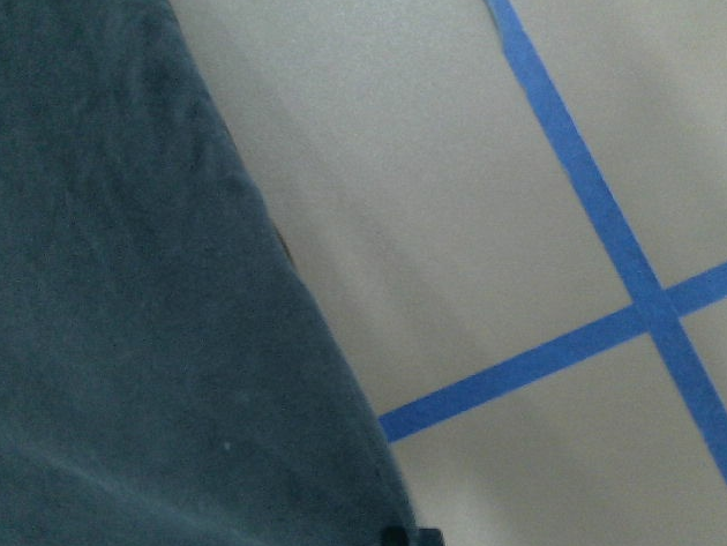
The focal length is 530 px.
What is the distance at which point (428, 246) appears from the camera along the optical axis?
0.19 m

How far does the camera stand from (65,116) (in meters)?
0.21

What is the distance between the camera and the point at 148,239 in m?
0.20

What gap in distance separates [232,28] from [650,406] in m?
0.20

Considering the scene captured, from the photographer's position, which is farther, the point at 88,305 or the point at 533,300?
the point at 88,305

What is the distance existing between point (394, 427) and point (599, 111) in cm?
13.0

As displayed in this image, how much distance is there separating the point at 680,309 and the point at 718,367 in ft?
0.07

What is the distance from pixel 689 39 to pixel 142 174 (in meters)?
0.20

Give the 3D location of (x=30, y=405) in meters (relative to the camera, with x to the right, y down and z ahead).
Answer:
(-0.126, 0.050, 0.202)

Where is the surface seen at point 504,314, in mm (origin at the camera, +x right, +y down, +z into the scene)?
(48, 14, 182)

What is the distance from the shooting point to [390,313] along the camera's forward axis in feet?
0.62

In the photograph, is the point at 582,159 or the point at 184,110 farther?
the point at 184,110

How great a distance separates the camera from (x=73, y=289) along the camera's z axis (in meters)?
0.20

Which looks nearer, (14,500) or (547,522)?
(547,522)

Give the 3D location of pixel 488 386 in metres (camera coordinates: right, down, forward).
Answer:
(0.043, 0.039, 0.182)

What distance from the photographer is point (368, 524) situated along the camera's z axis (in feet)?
0.54

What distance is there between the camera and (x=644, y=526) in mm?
170

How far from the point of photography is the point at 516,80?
0.614 feet

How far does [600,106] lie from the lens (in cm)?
18.2

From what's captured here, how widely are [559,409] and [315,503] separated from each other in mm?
86

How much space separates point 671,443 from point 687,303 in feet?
0.15
